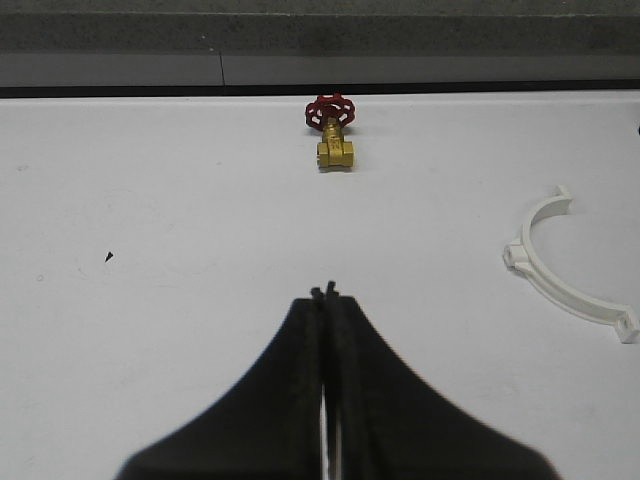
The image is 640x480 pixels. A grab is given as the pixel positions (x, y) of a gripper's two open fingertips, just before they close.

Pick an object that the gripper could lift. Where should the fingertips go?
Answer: [[311, 140], [351, 136]]

